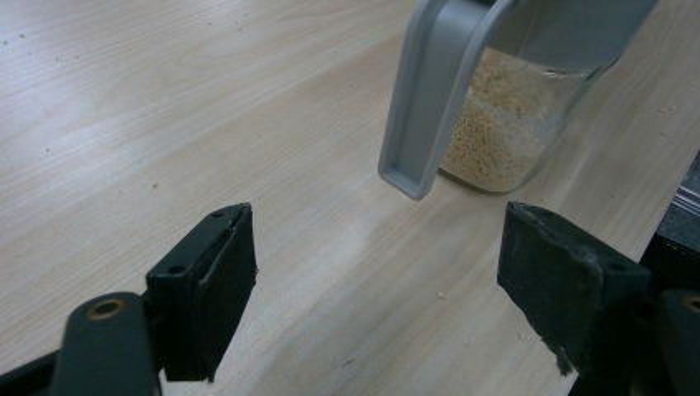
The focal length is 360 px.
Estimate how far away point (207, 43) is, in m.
0.243
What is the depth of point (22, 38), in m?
0.235
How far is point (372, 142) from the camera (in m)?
0.191
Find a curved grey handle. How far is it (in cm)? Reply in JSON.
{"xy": [453, 23], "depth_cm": 9.9}
